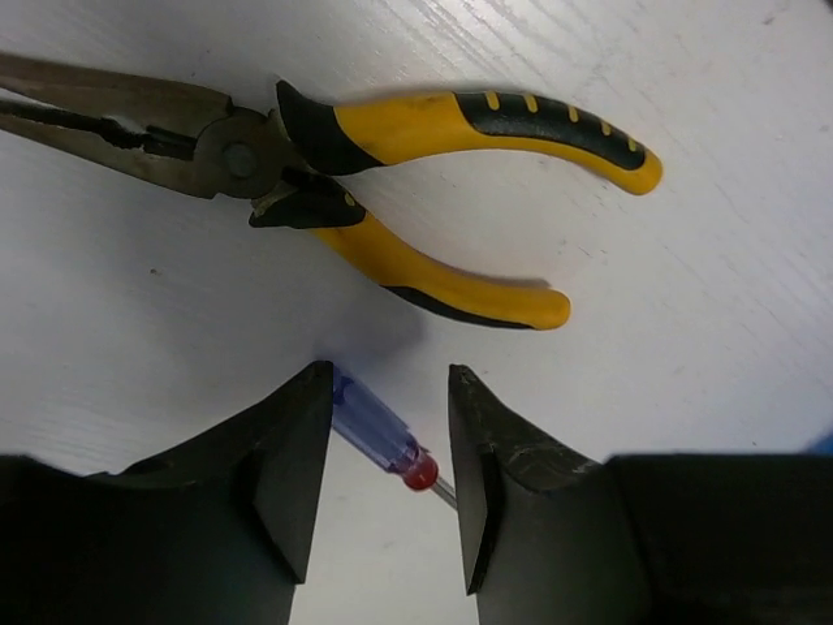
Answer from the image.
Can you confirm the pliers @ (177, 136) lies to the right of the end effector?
No.

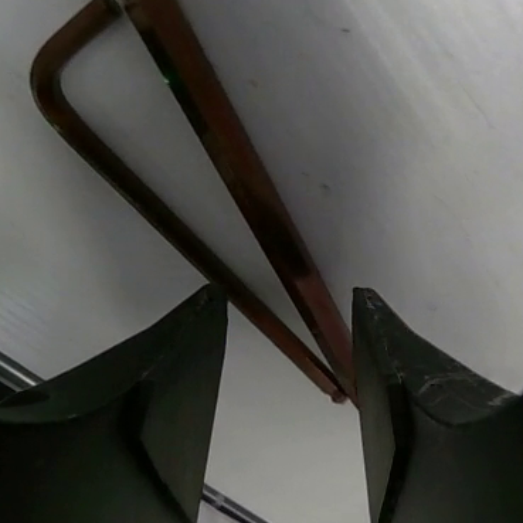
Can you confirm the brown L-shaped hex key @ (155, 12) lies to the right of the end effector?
No.

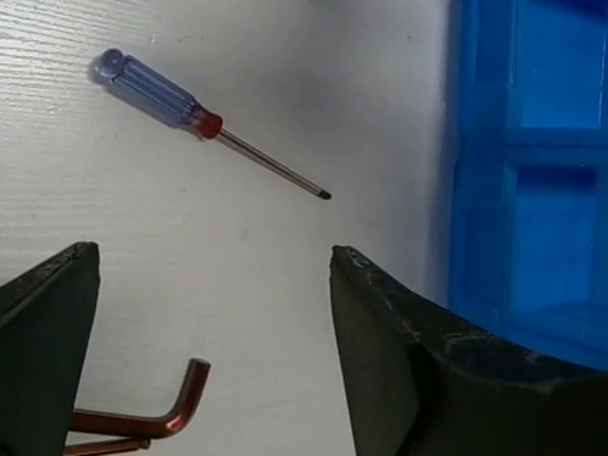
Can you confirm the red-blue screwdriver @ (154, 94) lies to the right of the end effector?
No.

